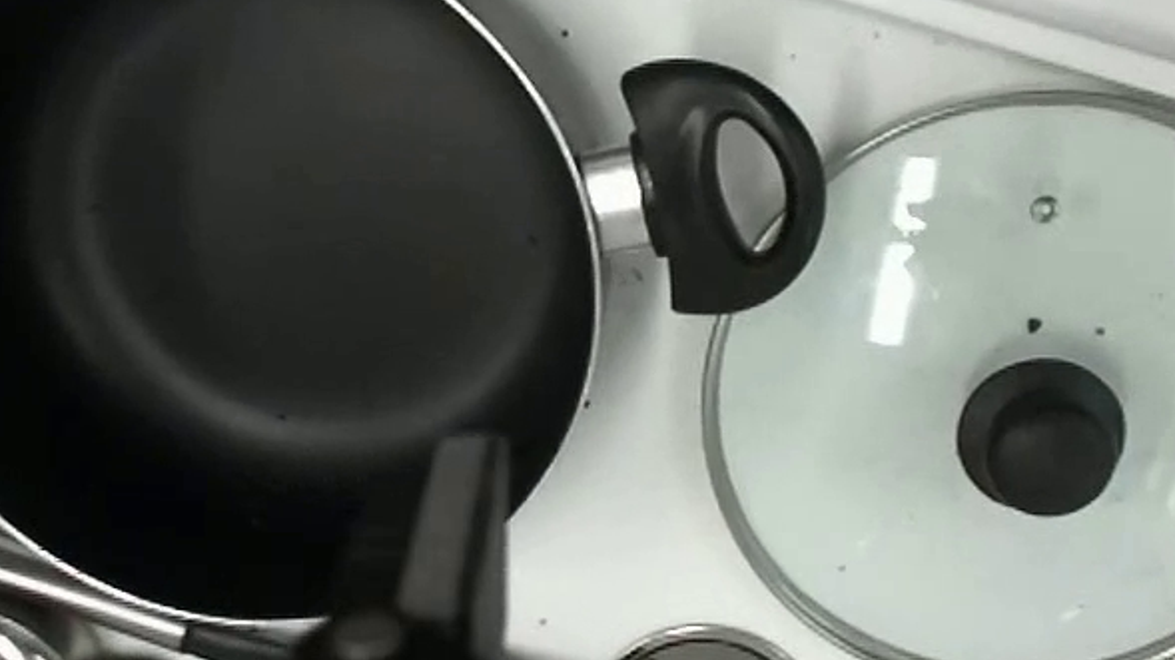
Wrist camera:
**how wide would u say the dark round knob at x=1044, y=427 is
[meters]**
around 0.059 meters

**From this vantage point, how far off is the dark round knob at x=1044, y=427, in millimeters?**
around 551 millimeters

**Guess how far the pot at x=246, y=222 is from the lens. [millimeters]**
around 602 millimeters

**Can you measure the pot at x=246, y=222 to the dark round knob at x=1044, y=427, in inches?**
around 12.9 inches

